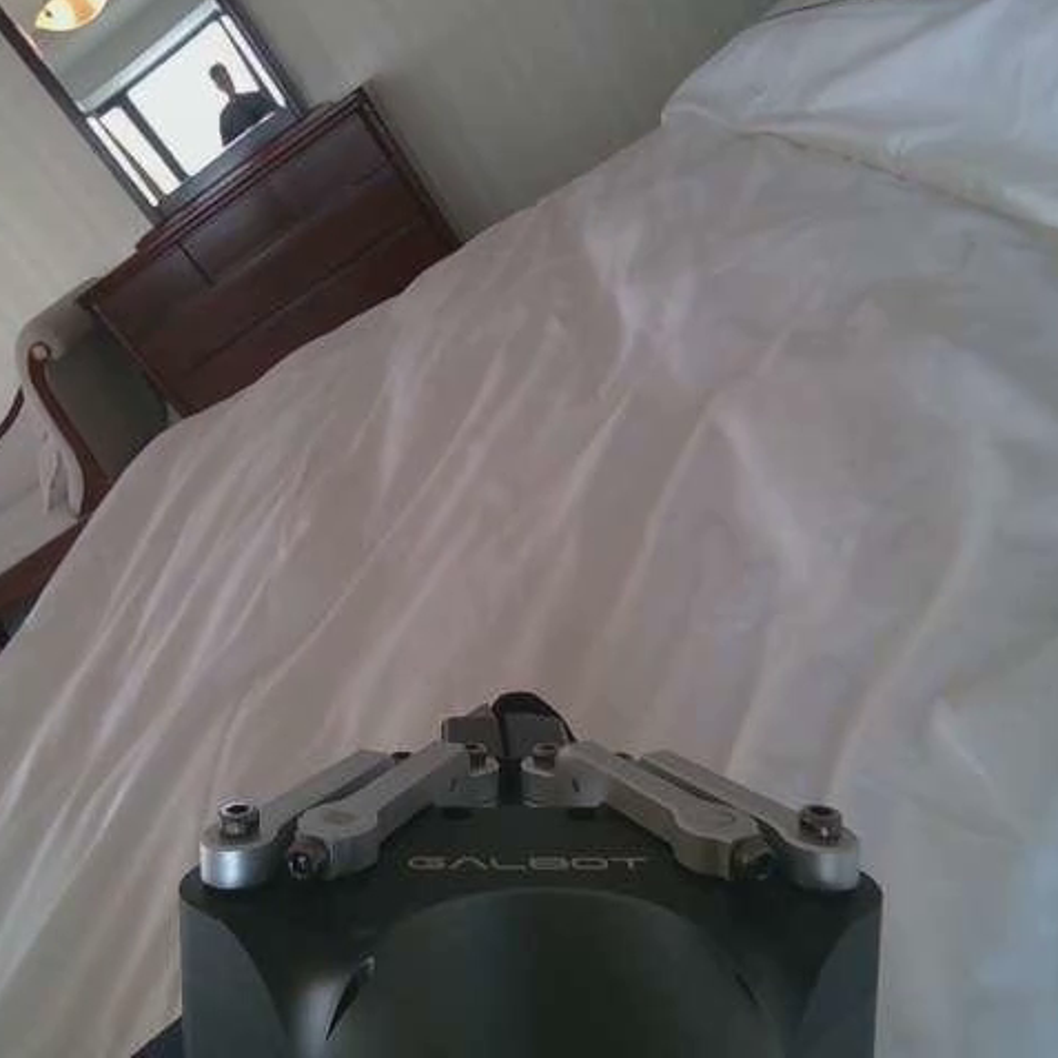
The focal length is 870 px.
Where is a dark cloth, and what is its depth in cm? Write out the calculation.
Position in the image: (247, 109)
Edges: (220, 128), (265, 95)
Apparent span = sqrt((265 - 220)**2 + (128 - 95)**2) = 56 px
Real span ~ 19.2 cm
Depth = focal length * real span / apparent span = 870 * 19.2 / 56 = 298.3 cm
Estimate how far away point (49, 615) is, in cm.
107.2
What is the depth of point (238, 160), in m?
3.048
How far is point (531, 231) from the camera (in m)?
1.226
